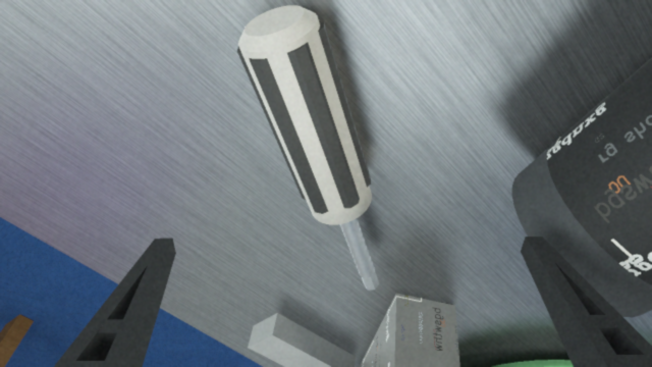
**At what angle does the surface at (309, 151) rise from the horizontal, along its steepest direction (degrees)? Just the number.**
4

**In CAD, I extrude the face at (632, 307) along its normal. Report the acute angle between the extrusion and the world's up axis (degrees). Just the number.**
10

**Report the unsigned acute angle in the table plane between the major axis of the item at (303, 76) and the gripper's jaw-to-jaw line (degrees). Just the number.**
73

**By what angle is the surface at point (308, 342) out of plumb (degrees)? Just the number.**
0

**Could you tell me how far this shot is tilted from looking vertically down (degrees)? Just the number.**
44

